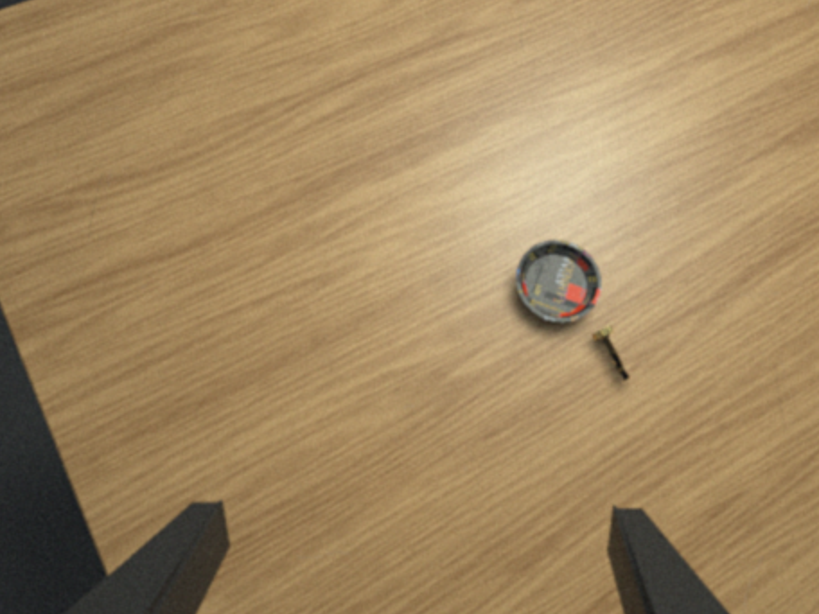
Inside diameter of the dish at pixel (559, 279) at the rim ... 55 millimetres
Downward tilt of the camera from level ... 73°
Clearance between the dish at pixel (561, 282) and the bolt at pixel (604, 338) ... 13 millimetres
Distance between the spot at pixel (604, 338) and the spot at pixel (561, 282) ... 50 millimetres
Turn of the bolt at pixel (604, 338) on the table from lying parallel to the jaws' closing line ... 65°
